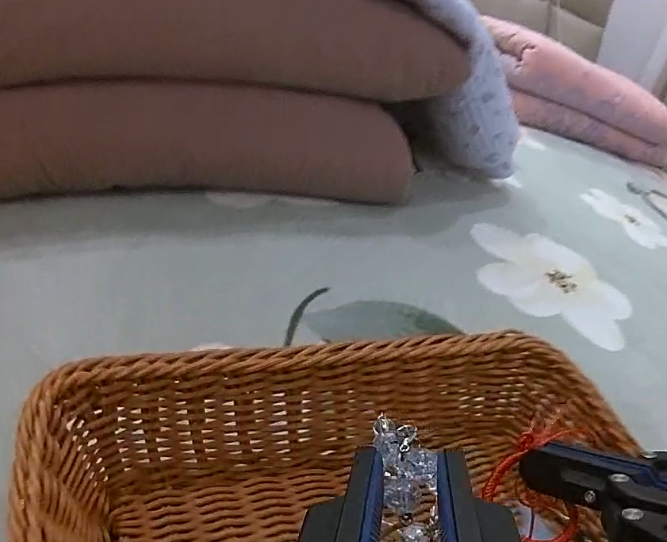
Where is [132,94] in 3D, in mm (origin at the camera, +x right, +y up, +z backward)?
(-178, 156, -383)

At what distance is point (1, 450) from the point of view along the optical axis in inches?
8.09

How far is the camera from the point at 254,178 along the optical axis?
1.498ft

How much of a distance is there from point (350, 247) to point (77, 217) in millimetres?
249

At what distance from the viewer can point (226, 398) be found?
0.213m

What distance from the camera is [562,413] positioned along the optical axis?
0.248 meters

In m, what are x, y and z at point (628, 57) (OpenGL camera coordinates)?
(1.262, 1.018, -1.765)

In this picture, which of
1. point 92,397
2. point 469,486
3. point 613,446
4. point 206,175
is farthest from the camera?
point 206,175

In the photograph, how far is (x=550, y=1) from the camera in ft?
4.736

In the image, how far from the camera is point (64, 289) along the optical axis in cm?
31.5

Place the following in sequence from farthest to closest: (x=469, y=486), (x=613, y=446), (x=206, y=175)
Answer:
(x=206, y=175) → (x=613, y=446) → (x=469, y=486)

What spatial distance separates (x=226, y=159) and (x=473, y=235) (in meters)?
0.268

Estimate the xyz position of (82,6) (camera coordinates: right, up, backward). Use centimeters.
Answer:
(-21.3, 22.0, -32.2)

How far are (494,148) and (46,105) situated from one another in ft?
1.654

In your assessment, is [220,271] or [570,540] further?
[220,271]

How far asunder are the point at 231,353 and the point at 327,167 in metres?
0.290

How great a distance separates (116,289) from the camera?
327mm

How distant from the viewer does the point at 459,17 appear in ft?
1.462

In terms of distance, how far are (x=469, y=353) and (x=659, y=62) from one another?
7.545ft

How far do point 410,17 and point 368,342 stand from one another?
0.354 meters

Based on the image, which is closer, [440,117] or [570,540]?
[570,540]

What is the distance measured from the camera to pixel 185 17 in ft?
1.188
